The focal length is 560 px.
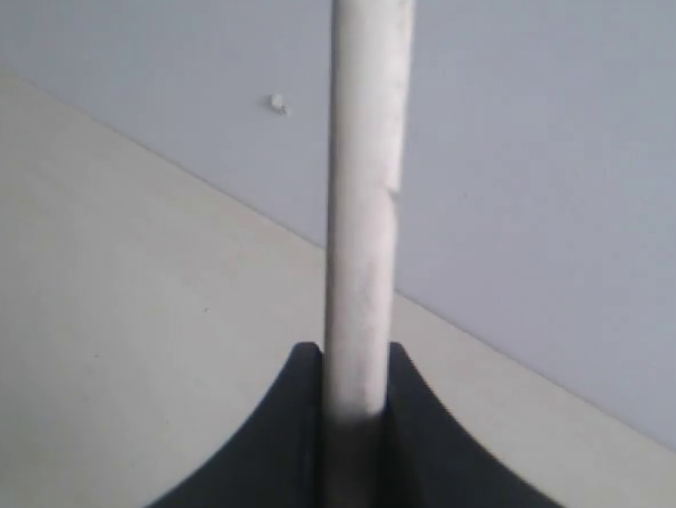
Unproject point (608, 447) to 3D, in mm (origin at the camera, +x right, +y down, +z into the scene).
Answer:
(206, 147, 436)

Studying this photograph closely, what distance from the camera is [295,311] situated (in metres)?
0.491

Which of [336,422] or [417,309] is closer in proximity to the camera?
[336,422]

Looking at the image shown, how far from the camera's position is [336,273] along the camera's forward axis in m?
0.082

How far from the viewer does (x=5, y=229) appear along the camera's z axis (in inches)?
20.24

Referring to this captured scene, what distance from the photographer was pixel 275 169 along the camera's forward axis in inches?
19.85

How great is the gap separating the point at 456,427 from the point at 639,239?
1.005ft

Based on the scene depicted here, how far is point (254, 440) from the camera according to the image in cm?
8.1

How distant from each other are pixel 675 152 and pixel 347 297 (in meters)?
0.288

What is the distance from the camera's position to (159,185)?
0.588 meters

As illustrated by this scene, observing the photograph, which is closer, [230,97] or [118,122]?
[230,97]

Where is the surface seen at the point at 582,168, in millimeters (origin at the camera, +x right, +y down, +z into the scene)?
(146, -52, 335)

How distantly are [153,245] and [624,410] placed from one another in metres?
0.420

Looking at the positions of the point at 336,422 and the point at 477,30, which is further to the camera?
the point at 477,30

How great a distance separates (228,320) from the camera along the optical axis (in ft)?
1.554

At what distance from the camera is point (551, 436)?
1.434ft

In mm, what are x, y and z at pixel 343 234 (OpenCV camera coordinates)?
(1, -3, 79)

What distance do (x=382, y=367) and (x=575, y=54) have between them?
0.273 metres

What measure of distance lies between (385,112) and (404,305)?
44.8 centimetres

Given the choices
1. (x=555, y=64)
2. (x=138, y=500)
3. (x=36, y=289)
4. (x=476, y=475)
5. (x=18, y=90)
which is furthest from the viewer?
(x=18, y=90)

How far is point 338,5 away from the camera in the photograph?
0.226 ft

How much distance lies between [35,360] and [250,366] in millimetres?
155

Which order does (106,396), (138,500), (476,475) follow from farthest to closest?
(106,396), (138,500), (476,475)
